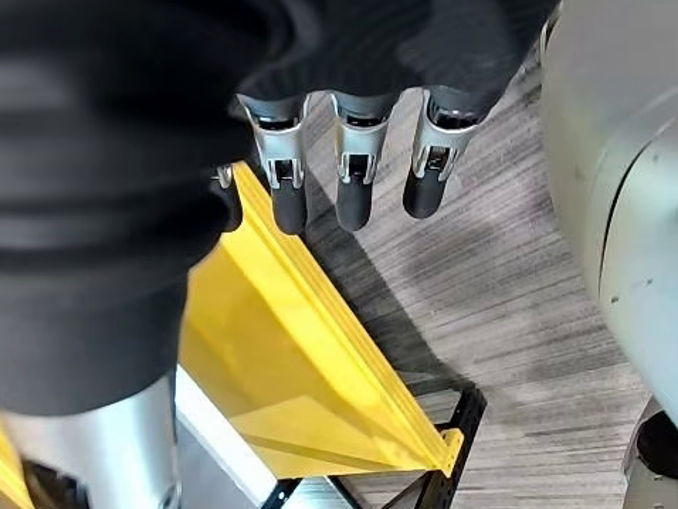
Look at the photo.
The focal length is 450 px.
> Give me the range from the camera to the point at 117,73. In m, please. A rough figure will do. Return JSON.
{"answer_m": 0.05}
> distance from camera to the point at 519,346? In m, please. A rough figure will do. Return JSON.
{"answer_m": 0.71}
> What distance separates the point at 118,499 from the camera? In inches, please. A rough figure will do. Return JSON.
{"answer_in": 3}
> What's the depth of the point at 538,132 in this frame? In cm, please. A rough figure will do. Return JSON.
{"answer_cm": 57}
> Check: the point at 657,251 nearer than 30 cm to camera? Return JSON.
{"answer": true}
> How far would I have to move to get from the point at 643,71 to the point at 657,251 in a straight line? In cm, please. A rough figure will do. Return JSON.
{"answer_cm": 9}
